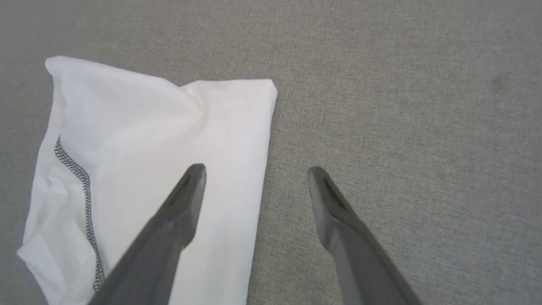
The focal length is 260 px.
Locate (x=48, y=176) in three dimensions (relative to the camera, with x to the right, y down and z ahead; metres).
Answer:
(-0.167, 0.018, 0.176)

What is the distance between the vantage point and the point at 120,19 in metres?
0.278

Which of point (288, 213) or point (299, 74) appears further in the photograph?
point (299, 74)

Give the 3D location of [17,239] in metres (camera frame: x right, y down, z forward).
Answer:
(-0.234, 0.081, 0.211)

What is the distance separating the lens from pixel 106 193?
17.7 centimetres

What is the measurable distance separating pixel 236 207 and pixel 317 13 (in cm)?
18.8

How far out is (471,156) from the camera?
179 millimetres

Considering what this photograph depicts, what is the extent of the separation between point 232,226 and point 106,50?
0.240m

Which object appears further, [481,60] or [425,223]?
[481,60]

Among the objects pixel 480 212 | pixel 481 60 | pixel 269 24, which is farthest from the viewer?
pixel 269 24

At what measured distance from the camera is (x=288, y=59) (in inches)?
8.77

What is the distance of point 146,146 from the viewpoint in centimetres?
18.6

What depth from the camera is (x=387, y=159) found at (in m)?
0.184

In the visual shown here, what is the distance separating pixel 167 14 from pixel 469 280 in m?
0.336

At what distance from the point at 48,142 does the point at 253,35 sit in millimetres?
194

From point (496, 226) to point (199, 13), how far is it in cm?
29.9

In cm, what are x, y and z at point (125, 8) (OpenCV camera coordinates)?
(-17.1, -17.1, 28.4)

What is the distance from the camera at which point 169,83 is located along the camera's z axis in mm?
187

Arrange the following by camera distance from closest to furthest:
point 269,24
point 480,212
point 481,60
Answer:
1. point 480,212
2. point 481,60
3. point 269,24

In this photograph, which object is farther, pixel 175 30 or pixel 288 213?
pixel 175 30

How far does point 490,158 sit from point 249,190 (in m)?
0.159

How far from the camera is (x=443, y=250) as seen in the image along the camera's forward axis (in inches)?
6.45

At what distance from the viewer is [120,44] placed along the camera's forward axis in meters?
0.261
